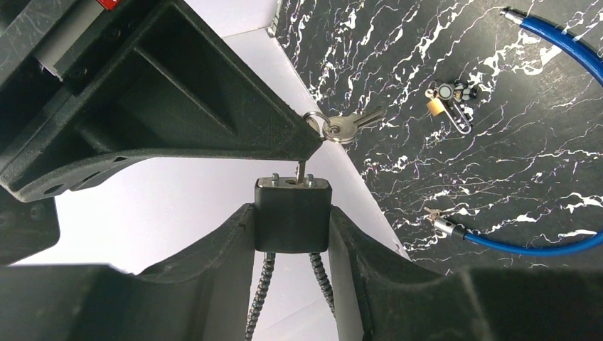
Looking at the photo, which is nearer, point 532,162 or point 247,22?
point 532,162

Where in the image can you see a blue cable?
(555, 249)

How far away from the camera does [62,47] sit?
9.9 centimetres

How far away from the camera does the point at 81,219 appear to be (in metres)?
0.674

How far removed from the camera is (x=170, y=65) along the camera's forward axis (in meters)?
0.122

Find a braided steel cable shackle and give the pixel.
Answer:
(262, 291)

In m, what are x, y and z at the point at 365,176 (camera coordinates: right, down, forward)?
(0.186, 0.008, 0.827)

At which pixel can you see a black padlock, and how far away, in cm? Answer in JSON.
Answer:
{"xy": [292, 217], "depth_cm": 13.2}

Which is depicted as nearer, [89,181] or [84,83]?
[84,83]

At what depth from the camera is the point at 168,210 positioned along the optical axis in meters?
0.726

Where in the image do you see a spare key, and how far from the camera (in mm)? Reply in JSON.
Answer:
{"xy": [350, 126], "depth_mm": 145}

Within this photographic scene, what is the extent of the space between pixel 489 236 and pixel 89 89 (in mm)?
631

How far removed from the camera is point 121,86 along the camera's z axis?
0.119 metres

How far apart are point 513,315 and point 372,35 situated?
651 mm

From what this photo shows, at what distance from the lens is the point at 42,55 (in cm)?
9.9

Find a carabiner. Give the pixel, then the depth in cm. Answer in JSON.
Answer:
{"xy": [457, 128], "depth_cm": 51.8}

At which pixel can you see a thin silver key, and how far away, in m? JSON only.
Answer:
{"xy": [301, 170], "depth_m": 0.137}

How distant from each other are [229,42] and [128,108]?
2.962ft

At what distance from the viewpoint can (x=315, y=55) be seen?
800mm

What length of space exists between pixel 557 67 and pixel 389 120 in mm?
314

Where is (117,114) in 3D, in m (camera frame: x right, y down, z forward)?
(-0.073, -0.024, 0.125)

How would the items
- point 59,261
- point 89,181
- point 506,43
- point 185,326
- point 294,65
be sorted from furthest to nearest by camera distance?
1. point 294,65
2. point 59,261
3. point 506,43
4. point 89,181
5. point 185,326

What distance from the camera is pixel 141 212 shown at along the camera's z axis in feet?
2.325
